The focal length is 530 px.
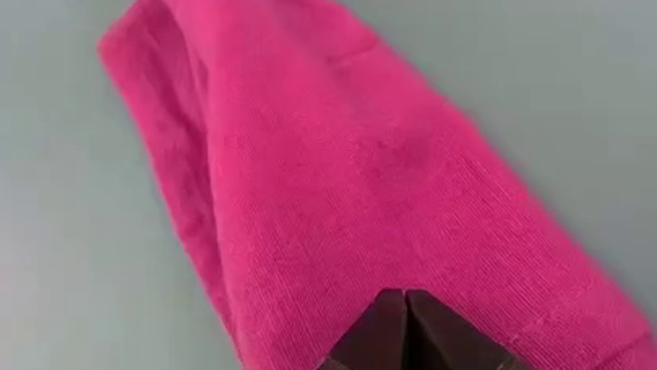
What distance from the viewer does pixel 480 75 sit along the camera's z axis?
0.15 meters

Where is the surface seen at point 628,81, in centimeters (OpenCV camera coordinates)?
(7.4, -2.5, 12.8)

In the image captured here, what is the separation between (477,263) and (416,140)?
36 millimetres

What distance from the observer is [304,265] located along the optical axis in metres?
0.12

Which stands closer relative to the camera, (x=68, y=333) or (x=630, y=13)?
(x=630, y=13)

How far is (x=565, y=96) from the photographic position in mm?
134

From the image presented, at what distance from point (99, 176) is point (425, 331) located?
170 millimetres

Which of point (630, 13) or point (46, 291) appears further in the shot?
point (46, 291)

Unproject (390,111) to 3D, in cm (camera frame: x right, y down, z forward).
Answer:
(1.6, -1.9, 13.9)

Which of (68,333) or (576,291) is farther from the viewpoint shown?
(68,333)

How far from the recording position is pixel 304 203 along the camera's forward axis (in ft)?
0.42

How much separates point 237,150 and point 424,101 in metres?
0.05

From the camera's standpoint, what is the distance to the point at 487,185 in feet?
0.41

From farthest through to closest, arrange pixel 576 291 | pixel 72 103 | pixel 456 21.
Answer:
pixel 72 103
pixel 456 21
pixel 576 291

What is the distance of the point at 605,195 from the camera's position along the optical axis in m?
0.12

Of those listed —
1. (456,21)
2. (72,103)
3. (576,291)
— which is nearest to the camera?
(576,291)

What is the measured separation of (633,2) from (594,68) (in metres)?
0.02

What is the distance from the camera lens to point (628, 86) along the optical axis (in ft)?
0.42

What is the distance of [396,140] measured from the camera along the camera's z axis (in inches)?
5.30

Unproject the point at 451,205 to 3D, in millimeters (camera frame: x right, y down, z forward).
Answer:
(30, 5, 125)

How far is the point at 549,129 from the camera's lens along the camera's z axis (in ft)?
0.43

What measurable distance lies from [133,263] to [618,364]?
0.15m

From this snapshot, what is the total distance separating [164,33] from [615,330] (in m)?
0.16
